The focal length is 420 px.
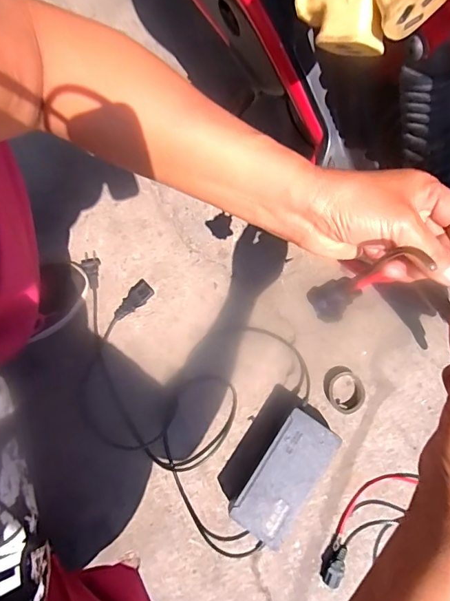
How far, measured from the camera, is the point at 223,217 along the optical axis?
0.685m

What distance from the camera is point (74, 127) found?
0.291 meters

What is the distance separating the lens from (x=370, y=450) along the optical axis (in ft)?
2.050

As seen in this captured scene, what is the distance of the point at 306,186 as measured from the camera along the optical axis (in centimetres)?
26.1

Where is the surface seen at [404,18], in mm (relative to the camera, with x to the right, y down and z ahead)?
(111, -173, 239)

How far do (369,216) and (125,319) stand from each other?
1.578 ft

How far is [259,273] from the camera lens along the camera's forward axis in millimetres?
668

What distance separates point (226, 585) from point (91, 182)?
634mm

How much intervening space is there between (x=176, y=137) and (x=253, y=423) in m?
0.465

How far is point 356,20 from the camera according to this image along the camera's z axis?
0.799 ft

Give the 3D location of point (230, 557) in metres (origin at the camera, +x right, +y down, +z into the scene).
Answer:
(0.010, 0.353, 0.600)

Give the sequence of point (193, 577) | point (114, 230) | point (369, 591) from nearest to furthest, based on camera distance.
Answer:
1. point (369, 591)
2. point (193, 577)
3. point (114, 230)

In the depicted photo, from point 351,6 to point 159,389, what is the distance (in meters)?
0.544

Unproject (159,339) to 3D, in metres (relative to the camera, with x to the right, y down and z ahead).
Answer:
(-0.100, 0.058, 0.664)

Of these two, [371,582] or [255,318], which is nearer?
[371,582]

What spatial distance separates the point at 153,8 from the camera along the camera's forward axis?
0.782 m

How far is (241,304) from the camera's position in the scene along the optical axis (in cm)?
66.4

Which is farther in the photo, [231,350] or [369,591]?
[231,350]

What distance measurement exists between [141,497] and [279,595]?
0.763ft

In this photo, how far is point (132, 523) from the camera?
61.1 centimetres

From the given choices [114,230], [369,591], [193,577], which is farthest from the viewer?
[114,230]

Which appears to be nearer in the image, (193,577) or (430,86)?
(430,86)

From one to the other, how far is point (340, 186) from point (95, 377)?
509mm
